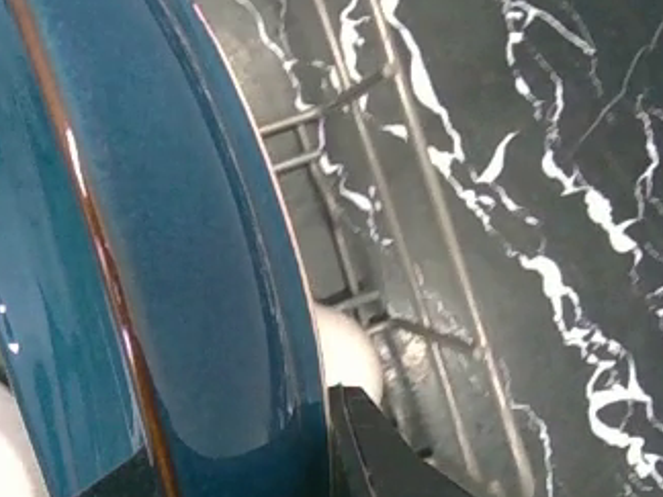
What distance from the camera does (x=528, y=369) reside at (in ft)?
1.169

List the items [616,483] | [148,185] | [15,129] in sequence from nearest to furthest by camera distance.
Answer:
[148,185] → [15,129] → [616,483]

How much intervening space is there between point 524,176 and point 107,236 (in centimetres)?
28.2

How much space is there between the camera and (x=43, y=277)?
193 mm

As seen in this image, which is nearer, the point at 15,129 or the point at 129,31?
the point at 129,31

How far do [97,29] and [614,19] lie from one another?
0.987ft

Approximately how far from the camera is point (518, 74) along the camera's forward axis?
35.2 centimetres

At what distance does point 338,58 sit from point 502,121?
6.9cm

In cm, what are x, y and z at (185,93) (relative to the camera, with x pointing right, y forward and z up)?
(-1.8, 10.8, 1.9)

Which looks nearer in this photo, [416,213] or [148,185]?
[148,185]

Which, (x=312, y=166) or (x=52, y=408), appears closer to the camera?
(x=52, y=408)

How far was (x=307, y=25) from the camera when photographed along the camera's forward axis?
1.100ft

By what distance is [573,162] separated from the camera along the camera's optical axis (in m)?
0.357

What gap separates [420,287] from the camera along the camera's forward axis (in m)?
0.345

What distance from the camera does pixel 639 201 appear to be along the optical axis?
14.30 inches

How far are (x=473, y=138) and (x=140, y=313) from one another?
27.1 centimetres

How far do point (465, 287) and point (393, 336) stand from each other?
0.034m

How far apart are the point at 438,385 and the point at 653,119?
0.137 metres

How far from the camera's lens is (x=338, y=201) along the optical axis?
0.338 meters

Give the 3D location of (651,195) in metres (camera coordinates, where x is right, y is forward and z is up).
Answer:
(0.128, 0.364, 0.021)

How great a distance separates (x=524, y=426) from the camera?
1.171 ft

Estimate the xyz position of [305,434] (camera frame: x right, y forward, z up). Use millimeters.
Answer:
(-4, 119, -25)

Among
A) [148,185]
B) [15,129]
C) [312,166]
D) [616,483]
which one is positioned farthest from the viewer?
[616,483]
